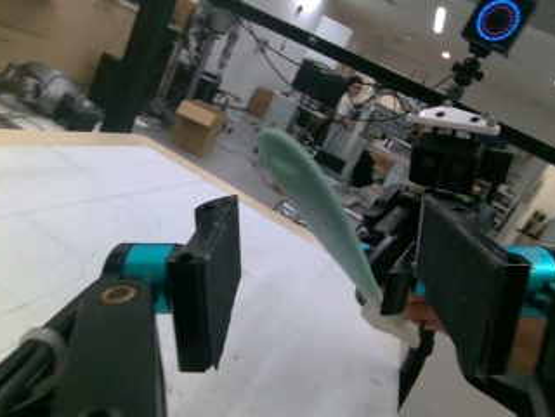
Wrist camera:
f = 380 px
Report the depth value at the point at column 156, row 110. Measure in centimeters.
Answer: 348.5 cm.
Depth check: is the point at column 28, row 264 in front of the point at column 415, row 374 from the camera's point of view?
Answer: Yes.
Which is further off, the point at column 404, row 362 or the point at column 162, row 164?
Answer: The point at column 162, row 164.
